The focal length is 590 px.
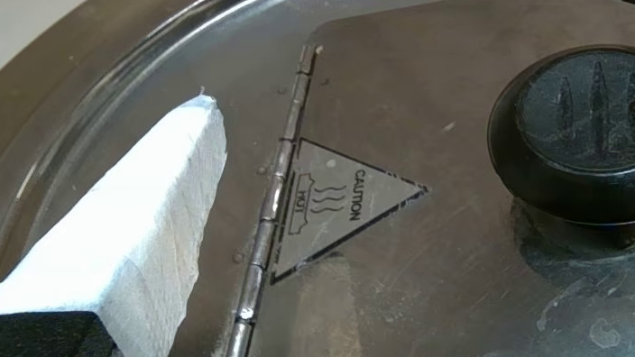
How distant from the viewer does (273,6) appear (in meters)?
0.19

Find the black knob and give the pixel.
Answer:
(602, 122)

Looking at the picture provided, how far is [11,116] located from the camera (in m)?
0.18

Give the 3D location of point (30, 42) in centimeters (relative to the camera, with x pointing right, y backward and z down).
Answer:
(-9.5, -20.7, -4.6)

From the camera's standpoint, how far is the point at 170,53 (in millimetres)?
189

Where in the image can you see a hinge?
(271, 212)

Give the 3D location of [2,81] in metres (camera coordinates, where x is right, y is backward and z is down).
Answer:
(-0.096, -0.193, -0.030)

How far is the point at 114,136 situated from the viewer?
0.564 ft

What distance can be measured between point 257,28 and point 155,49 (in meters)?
0.03

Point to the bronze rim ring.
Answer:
(1,113)

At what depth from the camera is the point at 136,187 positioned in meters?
0.10

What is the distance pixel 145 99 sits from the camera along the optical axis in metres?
0.18

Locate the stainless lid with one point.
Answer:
[407, 320]

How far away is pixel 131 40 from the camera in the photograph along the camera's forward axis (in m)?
0.19

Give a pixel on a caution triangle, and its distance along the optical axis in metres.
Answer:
[338, 203], 0.135 metres

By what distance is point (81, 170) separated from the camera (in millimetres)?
167
